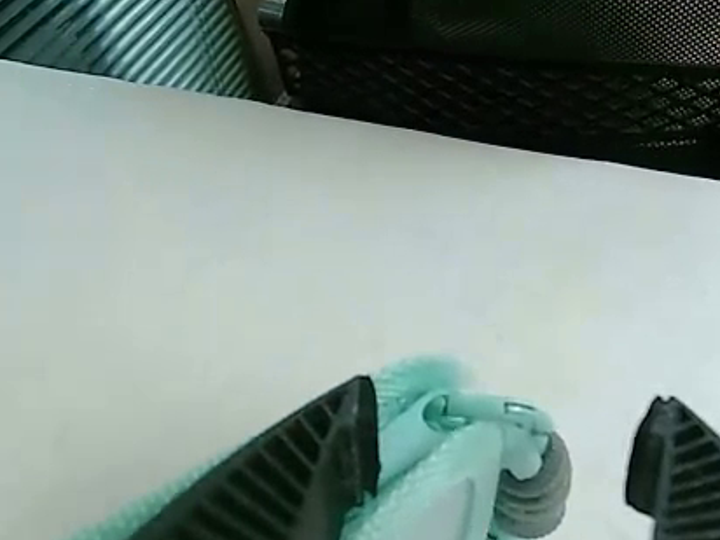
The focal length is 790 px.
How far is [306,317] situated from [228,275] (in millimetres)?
43

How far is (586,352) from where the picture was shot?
12.64 inches

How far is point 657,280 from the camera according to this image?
13.22 inches

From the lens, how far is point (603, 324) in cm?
32.7

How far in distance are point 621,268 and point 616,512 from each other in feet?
0.360

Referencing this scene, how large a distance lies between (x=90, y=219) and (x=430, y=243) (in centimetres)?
16.1

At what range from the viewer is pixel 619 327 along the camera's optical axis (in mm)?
326

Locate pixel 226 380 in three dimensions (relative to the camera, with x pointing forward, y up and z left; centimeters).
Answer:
(33.3, -4.6, 5.5)

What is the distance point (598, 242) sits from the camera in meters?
0.350

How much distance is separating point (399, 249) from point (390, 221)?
0.65 inches

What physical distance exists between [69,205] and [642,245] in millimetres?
268

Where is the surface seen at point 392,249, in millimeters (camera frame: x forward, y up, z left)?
(358, 10, -15)

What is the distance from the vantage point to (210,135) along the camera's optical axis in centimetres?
40.6

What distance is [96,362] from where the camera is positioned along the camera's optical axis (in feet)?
1.124

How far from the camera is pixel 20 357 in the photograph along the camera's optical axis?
34.7 cm

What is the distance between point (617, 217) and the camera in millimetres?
356

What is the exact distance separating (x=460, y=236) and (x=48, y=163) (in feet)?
0.679

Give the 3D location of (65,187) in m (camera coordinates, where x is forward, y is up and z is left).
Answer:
(0.397, 0.039, 0.141)
